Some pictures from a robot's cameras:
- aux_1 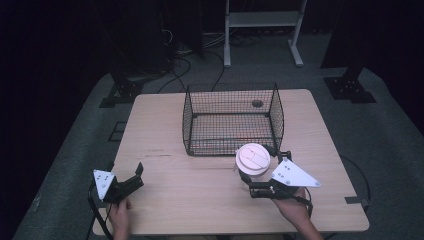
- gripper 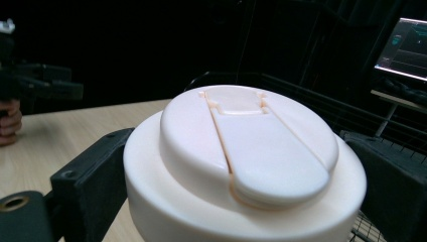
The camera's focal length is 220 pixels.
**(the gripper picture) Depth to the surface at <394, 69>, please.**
5.1ft

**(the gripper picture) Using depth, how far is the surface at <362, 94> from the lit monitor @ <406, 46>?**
1.4ft

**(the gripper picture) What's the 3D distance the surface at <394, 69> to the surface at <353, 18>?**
1.8ft

